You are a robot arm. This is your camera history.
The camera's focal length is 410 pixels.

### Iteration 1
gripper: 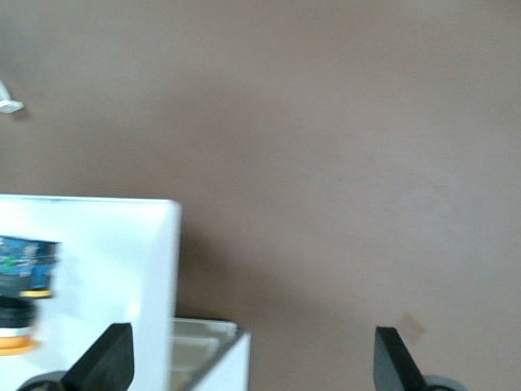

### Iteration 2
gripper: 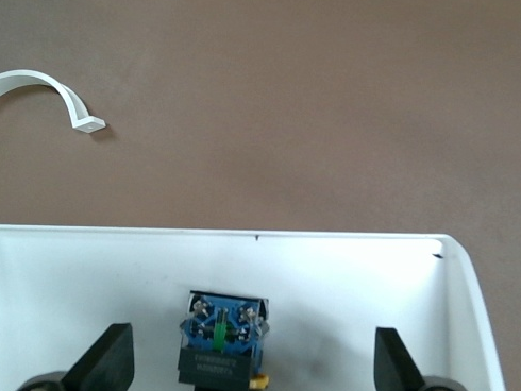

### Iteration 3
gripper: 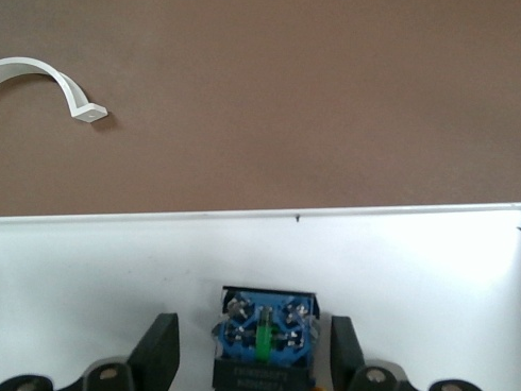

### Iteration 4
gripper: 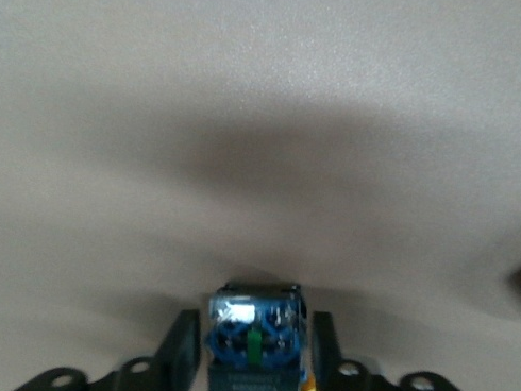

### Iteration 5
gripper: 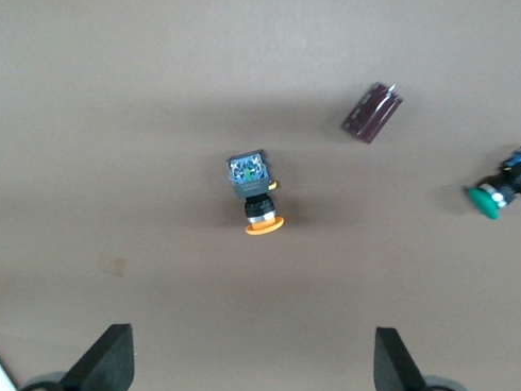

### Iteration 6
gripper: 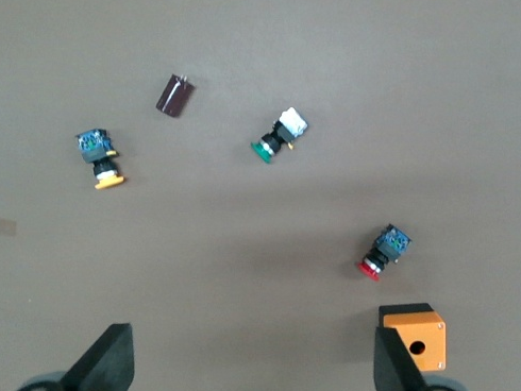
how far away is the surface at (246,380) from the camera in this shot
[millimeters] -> ~642 millimeters
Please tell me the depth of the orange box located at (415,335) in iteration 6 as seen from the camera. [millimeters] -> ~552 millimeters
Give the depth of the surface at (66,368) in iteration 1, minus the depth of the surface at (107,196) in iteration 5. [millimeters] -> -132 millimeters
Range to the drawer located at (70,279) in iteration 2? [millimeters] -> ~230 millimeters
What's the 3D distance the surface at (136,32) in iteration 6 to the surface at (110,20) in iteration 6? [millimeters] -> ~39 millimeters
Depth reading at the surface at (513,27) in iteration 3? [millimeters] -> ~373 millimeters
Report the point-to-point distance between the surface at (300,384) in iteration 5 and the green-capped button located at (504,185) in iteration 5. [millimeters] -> ~316 millimeters
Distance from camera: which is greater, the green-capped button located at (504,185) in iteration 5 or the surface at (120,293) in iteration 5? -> The surface at (120,293) in iteration 5
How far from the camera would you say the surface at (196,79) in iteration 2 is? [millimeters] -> ~467 millimeters
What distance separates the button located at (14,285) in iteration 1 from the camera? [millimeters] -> ~286 millimeters
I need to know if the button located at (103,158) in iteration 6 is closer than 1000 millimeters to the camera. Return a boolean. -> True
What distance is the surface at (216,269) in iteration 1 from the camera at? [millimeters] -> ~506 millimeters
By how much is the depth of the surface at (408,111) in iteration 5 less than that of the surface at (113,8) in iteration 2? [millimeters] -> 114 millimeters
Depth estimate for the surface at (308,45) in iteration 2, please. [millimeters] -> ~452 millimeters
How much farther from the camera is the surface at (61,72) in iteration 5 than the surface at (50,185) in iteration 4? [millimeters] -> 233 millimeters
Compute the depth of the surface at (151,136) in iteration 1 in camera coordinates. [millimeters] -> ~533 millimeters
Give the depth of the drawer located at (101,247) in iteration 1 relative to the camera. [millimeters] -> ~306 millimeters
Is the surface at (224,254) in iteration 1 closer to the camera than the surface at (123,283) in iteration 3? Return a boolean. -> False
